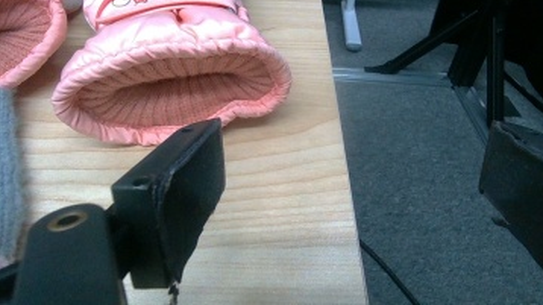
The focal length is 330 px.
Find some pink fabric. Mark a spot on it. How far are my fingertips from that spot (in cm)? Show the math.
Where the fingertips would meet: pixel (345, 141), depth ~ 11.2 cm
Pink fabric: pixel (178, 66), depth ~ 13.7 cm
Ahead = object depth - fingertip depth = 13.7 - 11.2 = 2.5 cm
Right of the fingertips ~ -6.8 cm
Down from the fingertips ~ -3.0 cm
Distance = sqrt(ahead**2 + right**2 + down**2) = sqrt(2.5**2 + (-6.8)**2 + (-3.0)**2) = 7.8 cm
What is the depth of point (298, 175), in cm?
15.6
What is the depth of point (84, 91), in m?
0.134
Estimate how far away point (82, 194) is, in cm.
13.7
